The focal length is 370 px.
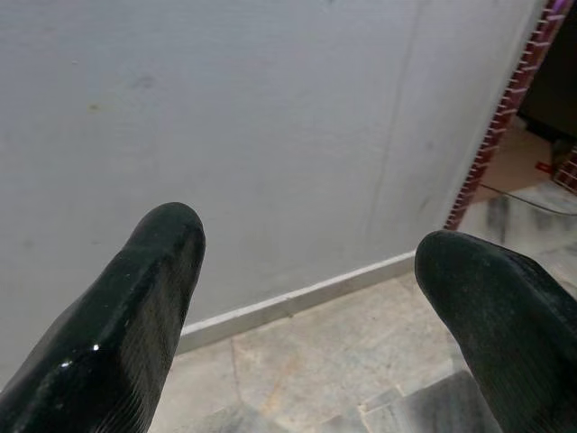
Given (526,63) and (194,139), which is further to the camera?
(526,63)

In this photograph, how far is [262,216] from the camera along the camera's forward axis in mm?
774

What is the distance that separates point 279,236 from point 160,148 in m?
0.343

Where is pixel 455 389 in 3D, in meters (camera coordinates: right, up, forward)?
(0.410, -0.433, 0.906)

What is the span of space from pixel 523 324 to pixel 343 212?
811mm

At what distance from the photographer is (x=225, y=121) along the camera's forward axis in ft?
1.979

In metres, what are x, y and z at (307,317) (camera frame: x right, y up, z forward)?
(0.049, -0.289, 1.032)

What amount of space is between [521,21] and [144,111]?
76.5cm

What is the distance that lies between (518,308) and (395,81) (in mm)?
718

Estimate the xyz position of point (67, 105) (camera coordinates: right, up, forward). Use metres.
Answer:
(-0.301, 0.146, 0.495)

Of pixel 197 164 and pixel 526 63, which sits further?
pixel 526 63

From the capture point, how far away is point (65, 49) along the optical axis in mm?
456

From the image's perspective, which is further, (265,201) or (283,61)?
(265,201)

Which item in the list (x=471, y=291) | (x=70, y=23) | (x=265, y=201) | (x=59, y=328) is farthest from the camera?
(x=265, y=201)

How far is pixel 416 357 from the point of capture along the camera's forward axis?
0.960m

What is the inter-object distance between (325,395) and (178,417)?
341 millimetres

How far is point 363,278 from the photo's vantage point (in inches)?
42.60

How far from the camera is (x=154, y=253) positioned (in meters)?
0.074

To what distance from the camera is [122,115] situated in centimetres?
53.1

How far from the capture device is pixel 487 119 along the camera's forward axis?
2.906 ft

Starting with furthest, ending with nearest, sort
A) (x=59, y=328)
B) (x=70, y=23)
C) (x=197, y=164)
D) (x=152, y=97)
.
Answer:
(x=197, y=164), (x=152, y=97), (x=70, y=23), (x=59, y=328)

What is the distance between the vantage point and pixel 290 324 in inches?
39.92

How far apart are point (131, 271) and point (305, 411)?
0.903 meters
